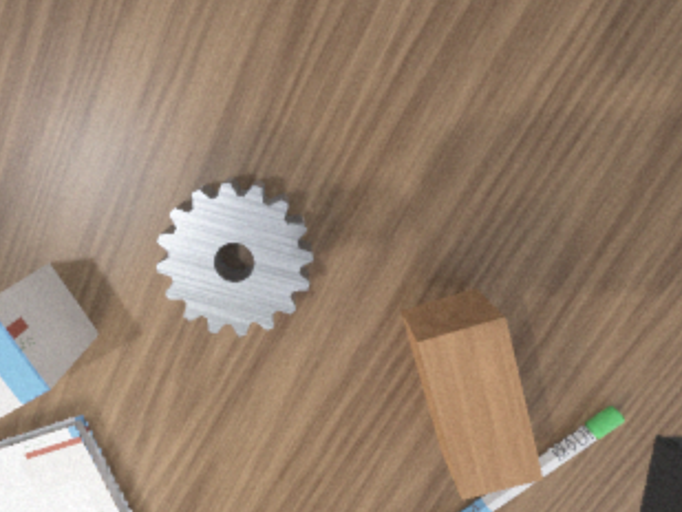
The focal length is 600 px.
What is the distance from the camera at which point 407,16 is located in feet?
0.769

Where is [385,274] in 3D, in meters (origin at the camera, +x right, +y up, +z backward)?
(0.017, -0.009, -0.256)

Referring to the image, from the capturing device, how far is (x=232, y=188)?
22.3cm

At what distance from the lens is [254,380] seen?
0.861ft

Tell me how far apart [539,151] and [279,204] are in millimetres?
103

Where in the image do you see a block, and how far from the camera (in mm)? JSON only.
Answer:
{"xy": [473, 393], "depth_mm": 230}

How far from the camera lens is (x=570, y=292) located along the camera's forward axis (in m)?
0.264

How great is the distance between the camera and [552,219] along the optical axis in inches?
10.07

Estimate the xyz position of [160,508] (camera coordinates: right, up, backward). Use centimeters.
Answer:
(-8.8, -12.4, -27.4)

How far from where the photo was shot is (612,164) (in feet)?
0.829

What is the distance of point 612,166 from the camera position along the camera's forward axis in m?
0.253

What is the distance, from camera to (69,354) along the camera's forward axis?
0.220 metres

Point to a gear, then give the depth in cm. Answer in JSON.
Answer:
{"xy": [228, 283], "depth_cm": 23.1}

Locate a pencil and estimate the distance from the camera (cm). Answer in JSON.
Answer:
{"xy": [495, 502], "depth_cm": 27.6}
